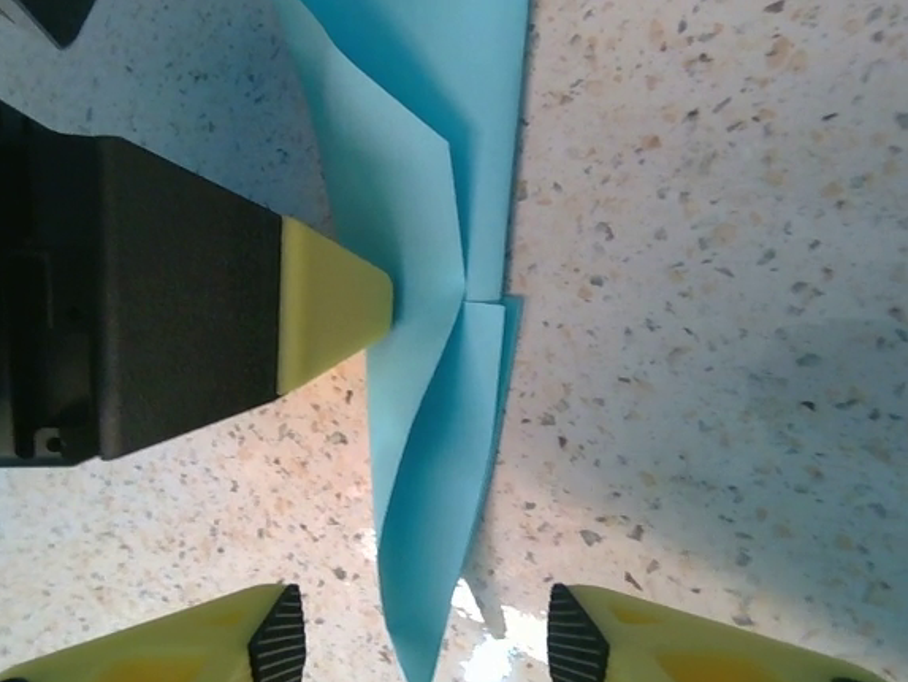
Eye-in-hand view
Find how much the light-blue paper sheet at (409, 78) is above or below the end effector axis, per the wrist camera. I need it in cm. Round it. 7cm up.
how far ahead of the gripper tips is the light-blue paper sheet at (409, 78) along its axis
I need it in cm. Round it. About 11cm.
